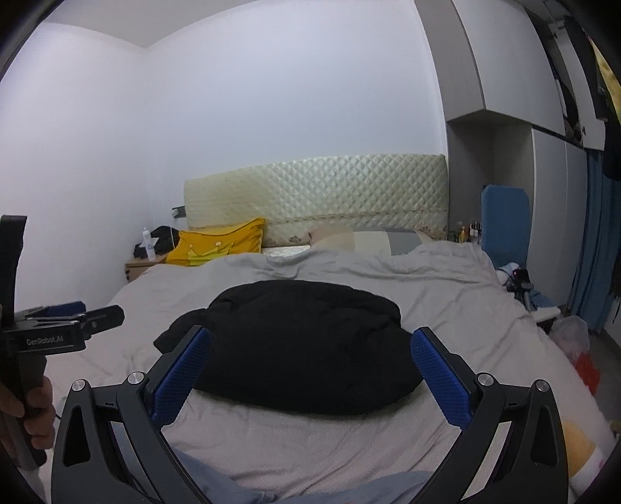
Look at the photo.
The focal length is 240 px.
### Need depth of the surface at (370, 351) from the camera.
Roughly 41.1 cm

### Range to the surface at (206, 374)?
Roughly 39.5 cm

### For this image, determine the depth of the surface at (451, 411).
Roughly 6.6 cm

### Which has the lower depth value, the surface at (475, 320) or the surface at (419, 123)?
The surface at (475, 320)

